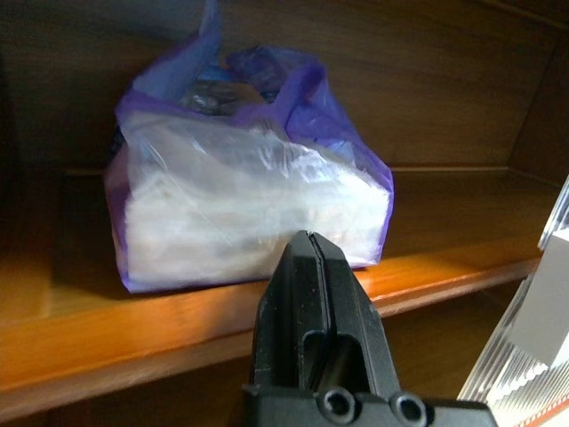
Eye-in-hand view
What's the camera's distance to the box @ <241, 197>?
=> It's 10.9 cm away.
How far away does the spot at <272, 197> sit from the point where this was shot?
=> Depth: 11.4 cm.
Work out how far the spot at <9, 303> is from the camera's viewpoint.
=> Roughly 10.4 cm from the viewpoint.
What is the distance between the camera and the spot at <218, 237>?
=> It's about 11.1 cm away.
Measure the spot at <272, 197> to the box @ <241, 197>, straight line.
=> About 1.1 cm.
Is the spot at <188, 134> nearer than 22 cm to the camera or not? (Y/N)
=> Y
